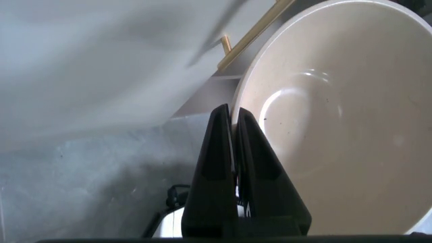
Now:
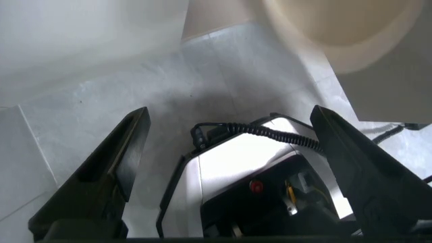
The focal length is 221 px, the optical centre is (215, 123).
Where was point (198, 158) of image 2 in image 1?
[173, 213]
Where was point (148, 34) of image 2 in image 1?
[153, 113]
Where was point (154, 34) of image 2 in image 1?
[158, 113]
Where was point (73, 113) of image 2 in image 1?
[50, 165]
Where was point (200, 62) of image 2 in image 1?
[175, 136]
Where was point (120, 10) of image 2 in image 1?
[152, 98]
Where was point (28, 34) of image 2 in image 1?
[91, 104]
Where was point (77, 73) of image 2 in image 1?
[83, 131]
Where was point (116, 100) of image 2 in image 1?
[96, 159]
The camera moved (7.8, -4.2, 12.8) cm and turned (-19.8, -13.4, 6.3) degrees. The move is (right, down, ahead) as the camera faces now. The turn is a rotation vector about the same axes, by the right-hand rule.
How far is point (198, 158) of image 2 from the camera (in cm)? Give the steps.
Same point in image 1: (173, 213)
Lens distortion: small
With the camera's turn undone = (173, 213) rotated by (19.8, 13.4, -6.3) degrees = (232, 132)
Disparity in x = 232 - 198 = 34 px
Pixels from centre = 232 - 215 = 17 px
Depth = (focal length · move right - pixels from centre · move ahead) / disparity = (221 · 7.8 - 17 · 12.8) / 34 = (1723.8 - 217.6) / 34 = 1506.2 / 34 = 44.3 cm
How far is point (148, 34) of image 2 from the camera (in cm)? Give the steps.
Same point in image 1: (153, 113)
Lens distortion: small
With the camera's turn undone = (153, 113) rotated by (19.8, 13.4, -6.3) degrees = (199, 38)
Disparity in x = 199 - 148 = 51 px
Pixels from centre = 199 - 215 = -16 px
Depth = (focal length · move right - pixels from centre · move ahead) / disparity = (221 · 7.8 - (-16) · 12.8) / 51 = (1723.8 - (-204.8)) / 51 = 1928.6 / 51 = 37.8 cm
